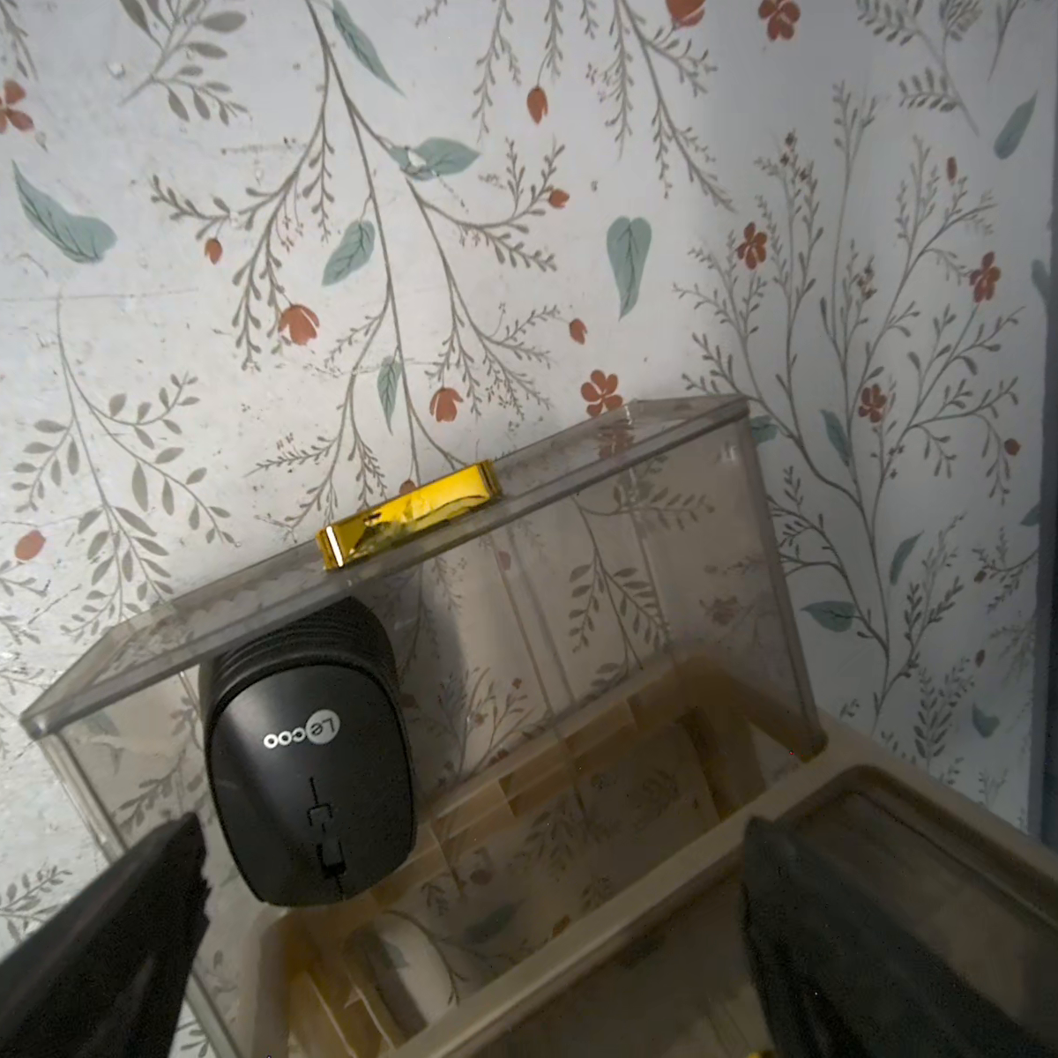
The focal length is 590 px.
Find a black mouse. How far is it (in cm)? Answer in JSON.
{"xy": [308, 755], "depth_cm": 16.4}
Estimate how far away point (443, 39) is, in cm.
18.5
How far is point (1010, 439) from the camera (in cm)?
28.8
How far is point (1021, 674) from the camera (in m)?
0.324
